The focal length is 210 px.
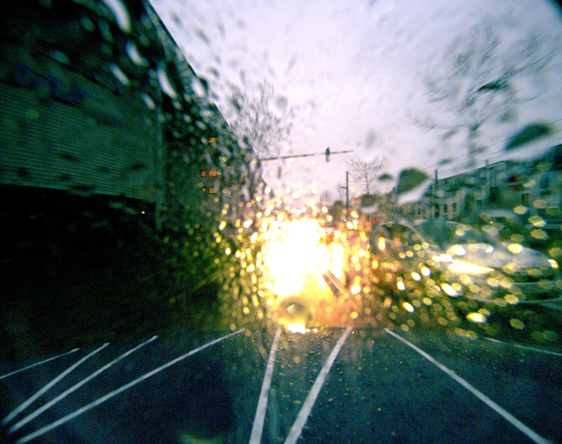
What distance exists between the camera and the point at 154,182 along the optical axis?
2172 centimetres

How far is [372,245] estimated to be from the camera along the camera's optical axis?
20.9 feet

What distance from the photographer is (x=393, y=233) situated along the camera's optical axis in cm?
562

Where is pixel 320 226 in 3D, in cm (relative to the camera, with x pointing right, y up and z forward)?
(325, -36, 1718)

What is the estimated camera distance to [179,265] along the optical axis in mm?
7245

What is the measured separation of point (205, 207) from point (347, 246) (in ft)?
92.4

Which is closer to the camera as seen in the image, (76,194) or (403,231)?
(403,231)

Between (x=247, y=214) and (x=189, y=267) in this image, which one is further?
(x=247, y=214)

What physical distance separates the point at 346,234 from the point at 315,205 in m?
50.5

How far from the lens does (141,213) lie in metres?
22.0

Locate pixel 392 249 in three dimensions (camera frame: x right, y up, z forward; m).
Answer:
(2.88, -0.72, 5.34)

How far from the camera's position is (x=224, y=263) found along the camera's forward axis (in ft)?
24.8

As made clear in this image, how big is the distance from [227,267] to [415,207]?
7654 cm

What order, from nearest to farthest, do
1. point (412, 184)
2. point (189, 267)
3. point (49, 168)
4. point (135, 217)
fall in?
1. point (189, 267)
2. point (49, 168)
3. point (135, 217)
4. point (412, 184)

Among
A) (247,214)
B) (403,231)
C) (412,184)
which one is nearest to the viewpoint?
(403,231)

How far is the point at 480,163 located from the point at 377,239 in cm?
543

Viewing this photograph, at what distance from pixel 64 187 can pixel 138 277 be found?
1422 centimetres

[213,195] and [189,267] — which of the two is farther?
[213,195]

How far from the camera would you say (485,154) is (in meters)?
7.63

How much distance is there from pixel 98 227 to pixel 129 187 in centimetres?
698

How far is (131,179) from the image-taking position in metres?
18.4

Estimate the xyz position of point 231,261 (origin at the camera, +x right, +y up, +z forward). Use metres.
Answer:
(-1.97, -1.58, 8.32)

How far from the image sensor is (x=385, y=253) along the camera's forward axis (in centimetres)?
556
